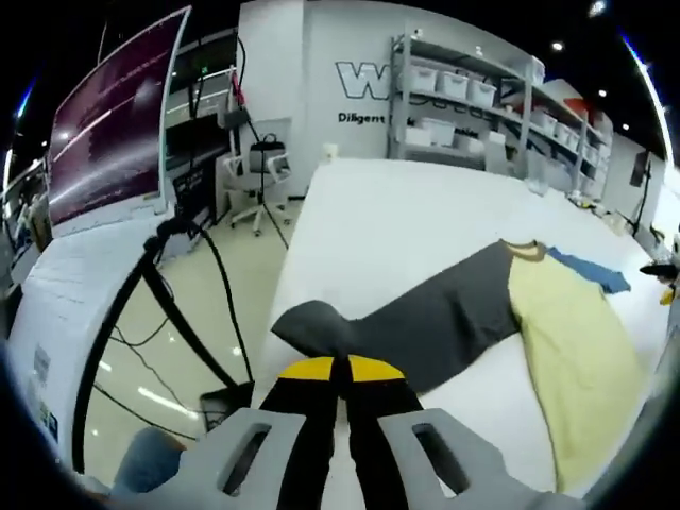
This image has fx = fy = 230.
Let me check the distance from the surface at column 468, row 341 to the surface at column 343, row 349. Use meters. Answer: 0.16
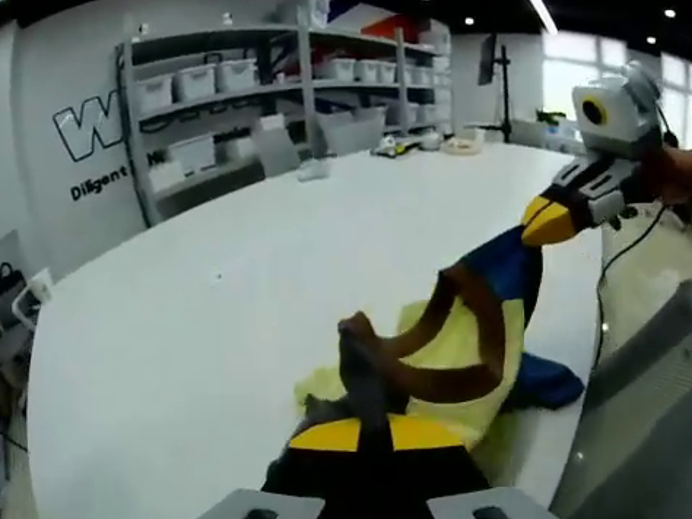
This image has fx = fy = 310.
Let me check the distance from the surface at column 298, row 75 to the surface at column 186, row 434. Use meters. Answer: 3.27
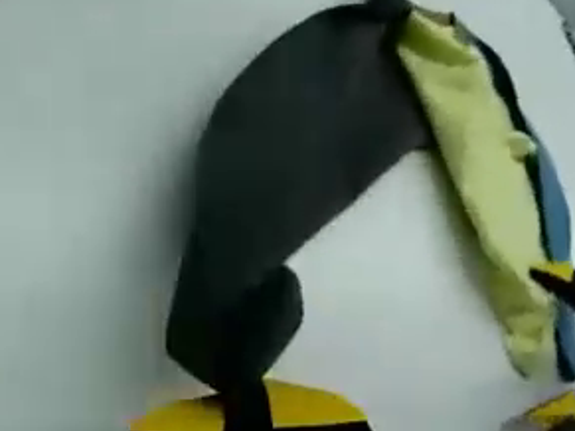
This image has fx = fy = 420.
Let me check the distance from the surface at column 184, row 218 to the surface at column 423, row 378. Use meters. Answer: 0.18
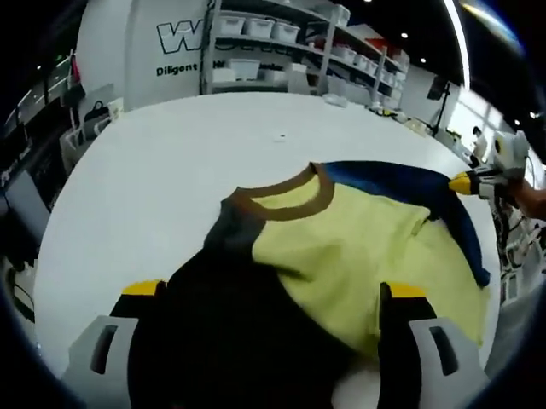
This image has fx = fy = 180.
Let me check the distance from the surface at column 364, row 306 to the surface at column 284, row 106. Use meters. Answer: 0.67
